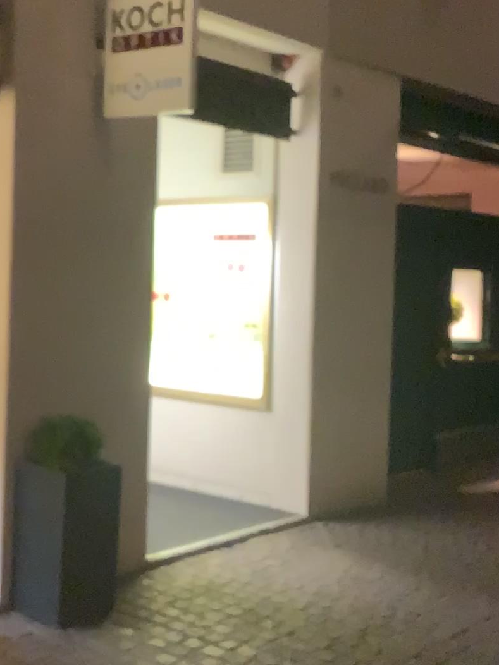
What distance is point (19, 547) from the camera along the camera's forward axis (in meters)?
4.80

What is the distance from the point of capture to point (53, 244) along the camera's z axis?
4.88 m

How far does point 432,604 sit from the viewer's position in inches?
199

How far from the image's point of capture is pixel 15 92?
15.5 feet

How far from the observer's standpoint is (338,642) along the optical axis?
457 centimetres

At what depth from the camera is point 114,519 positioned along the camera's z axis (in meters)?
5.00
